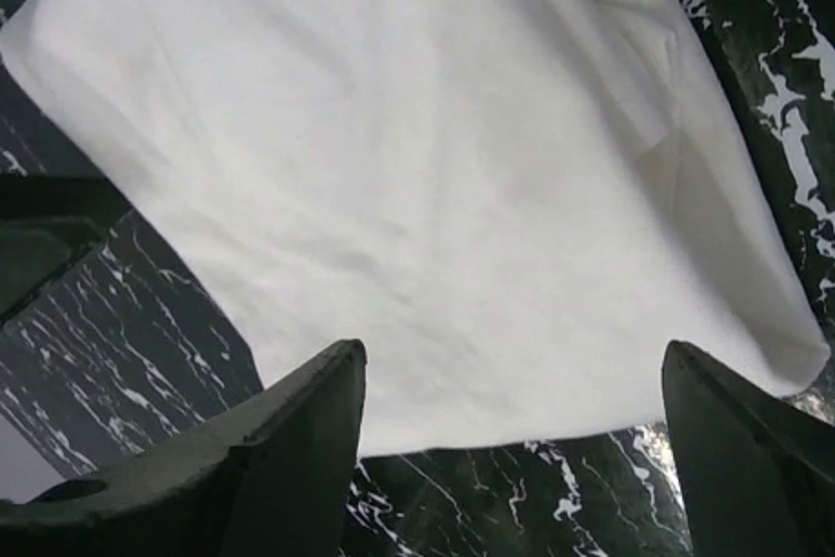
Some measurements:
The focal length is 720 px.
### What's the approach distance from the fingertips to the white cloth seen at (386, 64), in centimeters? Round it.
9 centimeters

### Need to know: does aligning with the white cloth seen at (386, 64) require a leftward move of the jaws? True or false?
true

